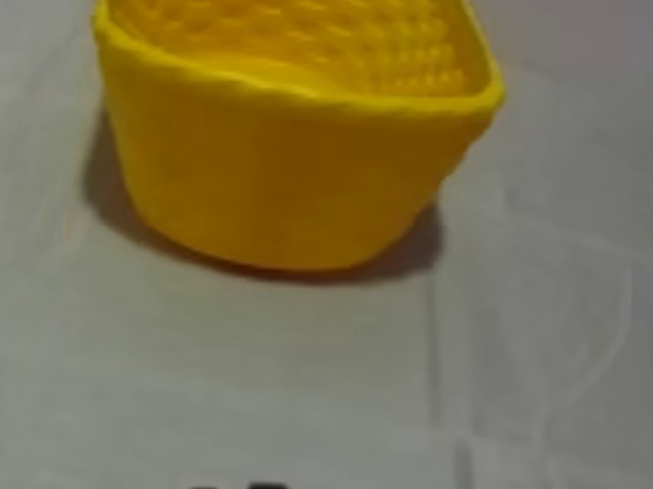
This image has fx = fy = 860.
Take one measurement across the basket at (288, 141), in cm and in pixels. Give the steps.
Actual size ≈ 16.5 cm
Edges: (106, 109), (498, 109)
Apparent size = 498 - 106 = 392 px
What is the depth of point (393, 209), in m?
0.370
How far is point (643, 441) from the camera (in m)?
0.379
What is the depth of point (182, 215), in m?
0.372
